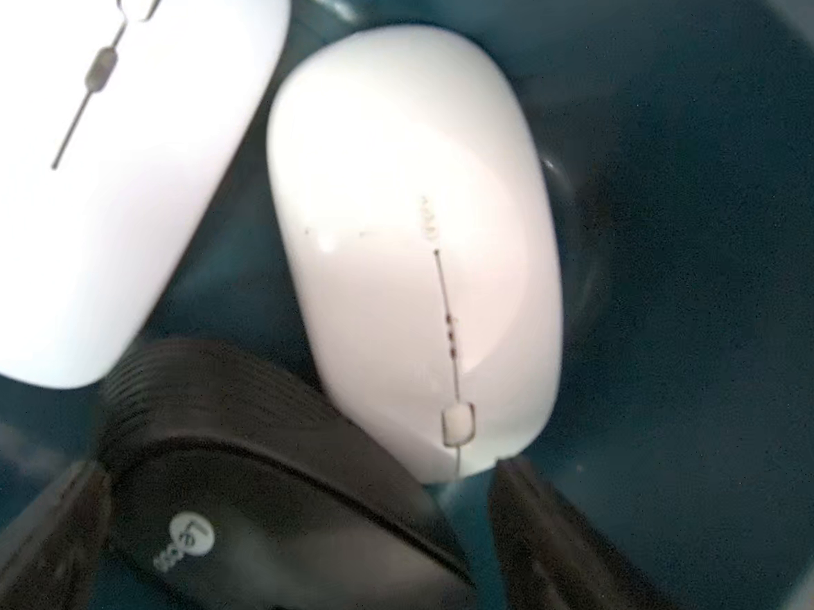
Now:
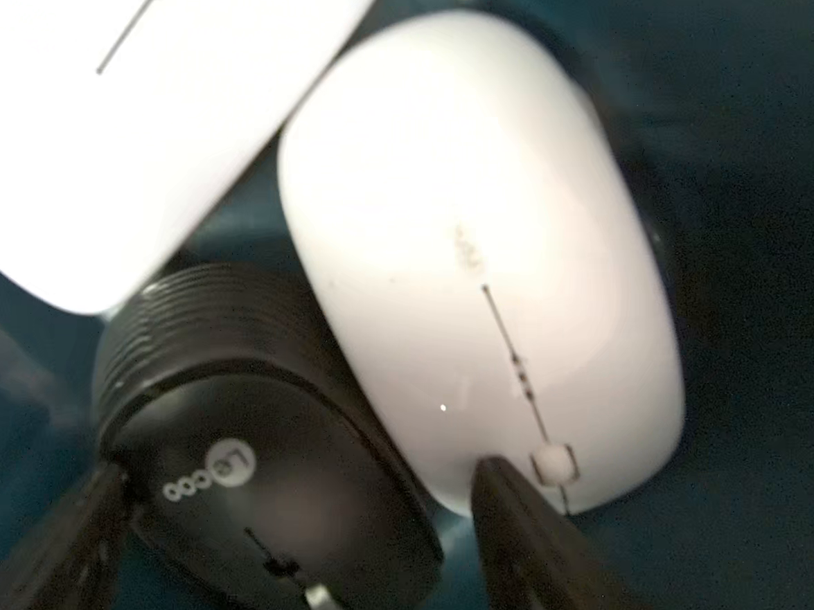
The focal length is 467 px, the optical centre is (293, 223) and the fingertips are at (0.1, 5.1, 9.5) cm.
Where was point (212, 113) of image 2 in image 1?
[160, 176]
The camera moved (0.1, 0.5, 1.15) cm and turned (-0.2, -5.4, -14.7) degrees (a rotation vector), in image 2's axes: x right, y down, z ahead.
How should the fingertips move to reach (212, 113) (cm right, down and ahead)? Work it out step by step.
Same point in image 1: (160, 176)
Lens distortion: small, but non-square pixels can throw off triangulation
Depth by eye ≈ 8.2 cm
Right of the camera = (x - centre x) × depth / focal length = (212 - 293) × 8.2 / 467 = -1.4 cm
Down from the camera = (y - centre y) × depth / focal length = (113 - 223) × 8.2 / 467 = -1.9 cm
Offset = (right, down, depth) - fingertips = (-1.4, -1.9, 8.2) - (0.1, 5.1, 9.5) = (-1.5, -7.0, -1.3) cm
Is that point where the fingertips would close? no
